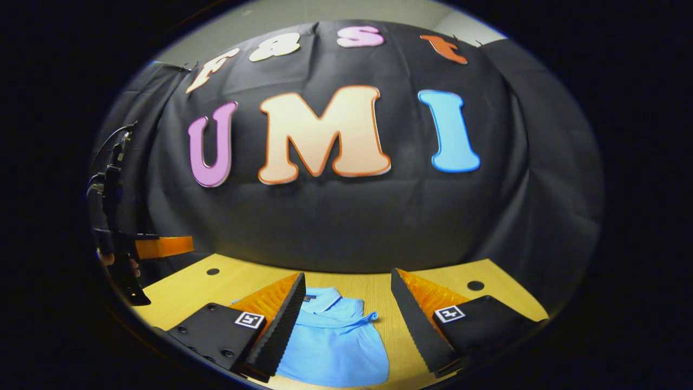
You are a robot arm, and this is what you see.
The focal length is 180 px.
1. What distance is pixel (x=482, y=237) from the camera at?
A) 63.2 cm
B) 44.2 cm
B) 44.2 cm
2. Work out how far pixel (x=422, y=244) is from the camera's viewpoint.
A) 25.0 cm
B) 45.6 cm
B) 45.6 cm
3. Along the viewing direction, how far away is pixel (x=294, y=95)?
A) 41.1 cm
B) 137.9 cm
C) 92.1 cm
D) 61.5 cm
A) 41.1 cm
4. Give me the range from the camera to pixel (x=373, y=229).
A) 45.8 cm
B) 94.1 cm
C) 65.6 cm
A) 45.8 cm
